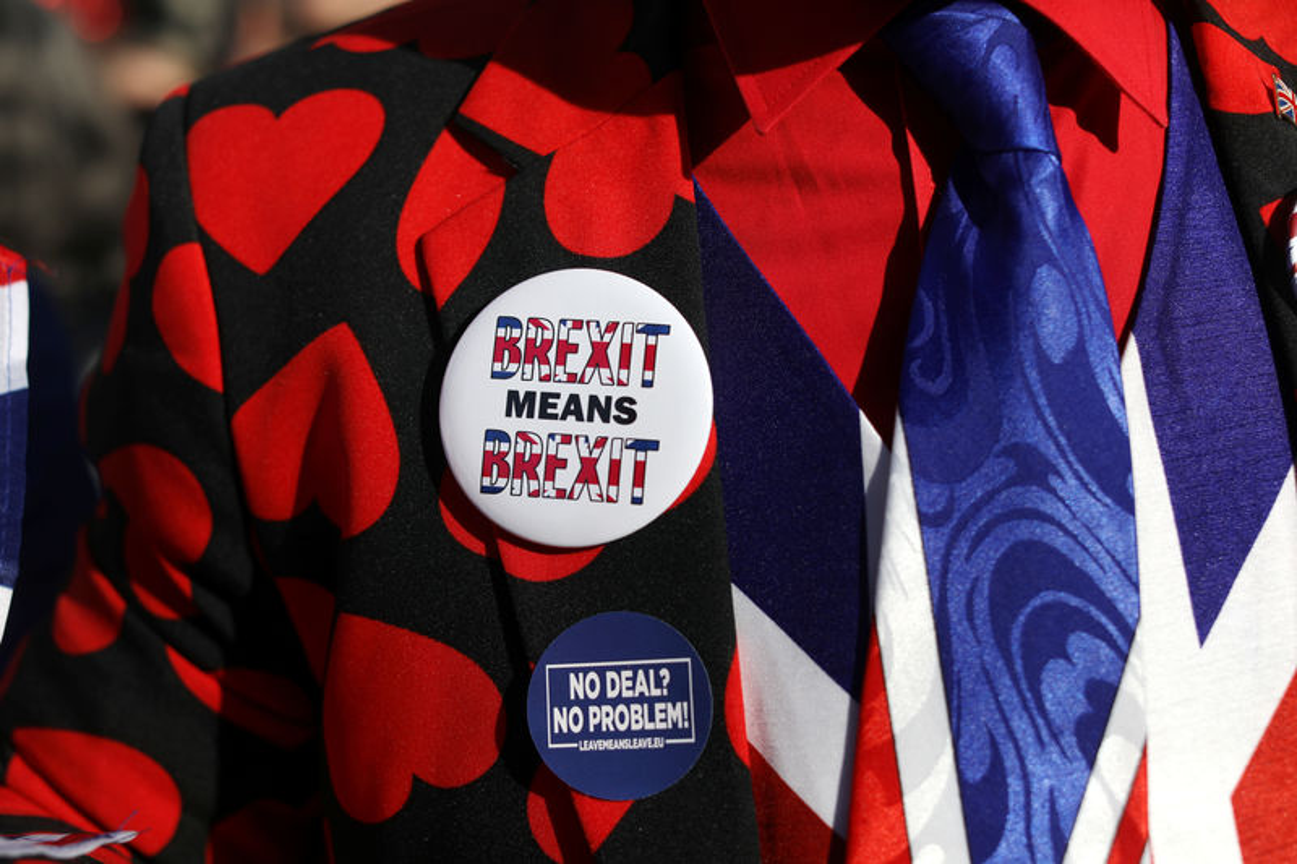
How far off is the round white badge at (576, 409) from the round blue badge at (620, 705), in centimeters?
8 cm
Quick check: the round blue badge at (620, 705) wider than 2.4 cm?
Yes
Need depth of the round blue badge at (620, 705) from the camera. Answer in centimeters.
57 cm
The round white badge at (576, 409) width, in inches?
3 in
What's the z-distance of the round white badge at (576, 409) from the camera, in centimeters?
58 cm
